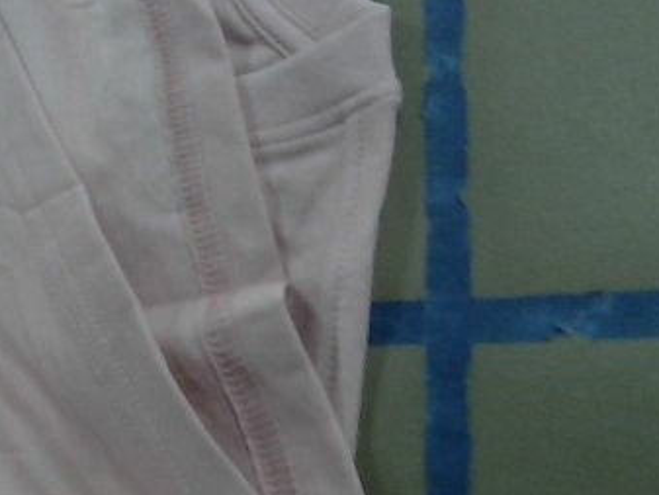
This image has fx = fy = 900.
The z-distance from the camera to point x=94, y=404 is 19.9 cm.
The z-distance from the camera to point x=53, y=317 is 20.8 cm.
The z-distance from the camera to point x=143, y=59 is 23.0 cm.
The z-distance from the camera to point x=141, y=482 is 19.2 cm.
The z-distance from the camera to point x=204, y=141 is 21.7 cm.
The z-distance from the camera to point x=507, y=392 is 18.3 cm.
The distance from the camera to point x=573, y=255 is 18.8 cm.
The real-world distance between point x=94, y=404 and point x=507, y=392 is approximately 9.0 cm.
